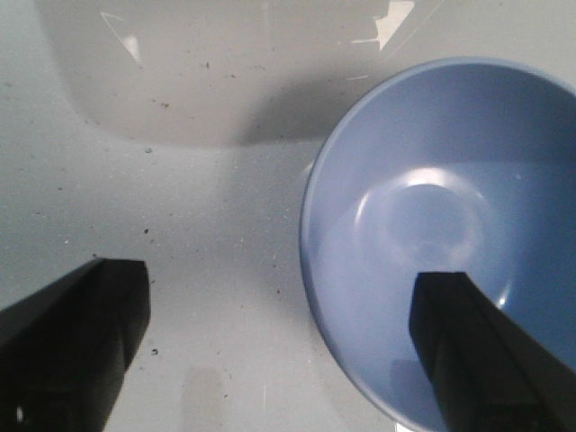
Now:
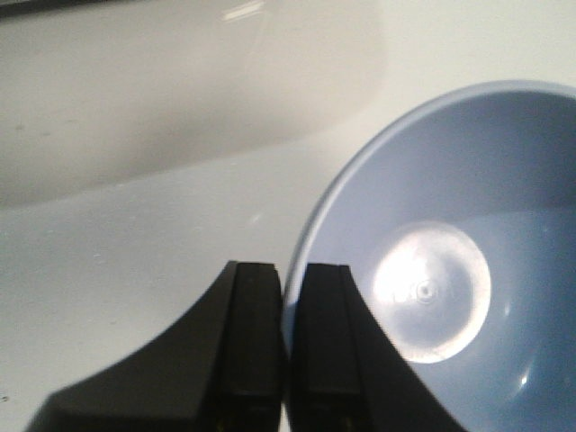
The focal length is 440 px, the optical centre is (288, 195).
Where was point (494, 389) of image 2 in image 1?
out of view
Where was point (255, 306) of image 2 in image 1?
on the gripper
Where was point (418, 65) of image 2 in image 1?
out of view
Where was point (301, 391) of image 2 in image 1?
on the gripper
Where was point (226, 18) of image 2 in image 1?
out of view
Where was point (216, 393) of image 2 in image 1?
on the gripper
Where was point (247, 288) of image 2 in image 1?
on the gripper
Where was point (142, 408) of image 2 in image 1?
on the gripper
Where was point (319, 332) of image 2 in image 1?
on the gripper
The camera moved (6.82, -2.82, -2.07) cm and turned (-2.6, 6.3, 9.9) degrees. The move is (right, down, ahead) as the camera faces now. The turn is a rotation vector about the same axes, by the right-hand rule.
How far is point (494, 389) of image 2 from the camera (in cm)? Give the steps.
In image 1: out of view, so can't triangulate
Estimated depth ≈ 15.6 cm
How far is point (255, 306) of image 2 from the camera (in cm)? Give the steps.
In image 1: it moves with the camera, so can't triangulate
Estimated depth ≈ 9.5 cm
